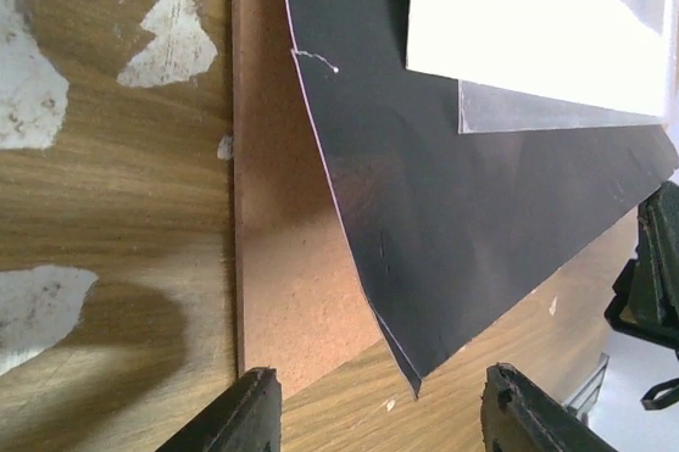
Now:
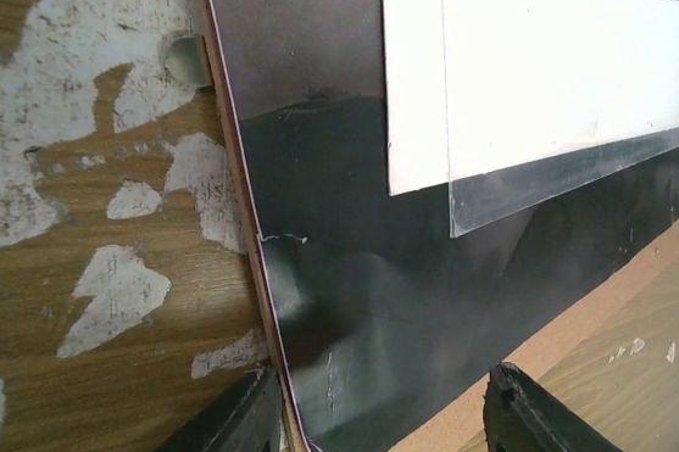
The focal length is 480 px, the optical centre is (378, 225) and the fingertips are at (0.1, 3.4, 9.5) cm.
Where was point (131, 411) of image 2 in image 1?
[164, 167]
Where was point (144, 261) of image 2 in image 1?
[201, 21]
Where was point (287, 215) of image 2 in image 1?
[319, 36]
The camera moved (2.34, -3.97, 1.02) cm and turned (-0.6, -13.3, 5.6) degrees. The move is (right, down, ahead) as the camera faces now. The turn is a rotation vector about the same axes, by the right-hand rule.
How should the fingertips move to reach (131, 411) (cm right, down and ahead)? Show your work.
Same point in image 1: (164, 167)
Lens distortion: small
With the camera's turn undone = (164, 167) rotated by (0.6, 13.3, -5.6) degrees = (282, 181)
Shift in y = 181 - 411 = -230 px
Pixels from centre = 181 - 225 = -44 px
Depth = (focal length * move down - pixels from centre * move ahead) / shift = (480 * (-3.97) - (-44) * 1.02) / (-230) = (-1905.6 - (-44.88)) / (-230) = -1860.72 / (-230) = 8.1 cm
Right of the camera = (x - centre x) * depth / focal length = (131 - 378) * 8.1 / 480 = -4.2 cm
Down from the camera = (y - centre y) * depth / focal length = (411 - 225) * 8.1 / 480 = 3.1 cm
Offset = (right, down, depth) - fingertips = (-4.2, 3.1, 8.1) - (0.1, 3.4, 9.5) = (-4.3, -0.3, -1.4) cm
Between the fingers? maybe
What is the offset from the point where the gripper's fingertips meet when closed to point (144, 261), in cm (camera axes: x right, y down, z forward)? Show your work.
Same point in image 1: (201, 21)
Lens distortion: small
With the camera's turn undone = (201, 21) rotated by (0.6, 13.3, -5.6) degrees = (301, 39)
Shift in y = 39 - 261 = -222 px
Pixels from centre = 39 - 225 = -186 px
Depth = (focal length * move down - pixels from centre * move ahead) / shift = (480 * (-3.97) - (-186) * 1.02) / (-222) = (-1905.6 - (-189.72)) / (-222) = -1715.88 / (-222) = 7.7 cm
Right of the camera = (x - centre x) * depth / focal length = (144 - 378) * 7.7 / 480 = -3.8 cm
Down from the camera = (y - centre y) * depth / focal length = (261 - 225) * 7.7 / 480 = 0.6 cm
Offset = (right, down, depth) - fingertips = (-3.8, 0.6, 7.7) - (0.1, 3.4, 9.5) = (-3.9, -2.8, -1.8) cm
Between the fingers? no
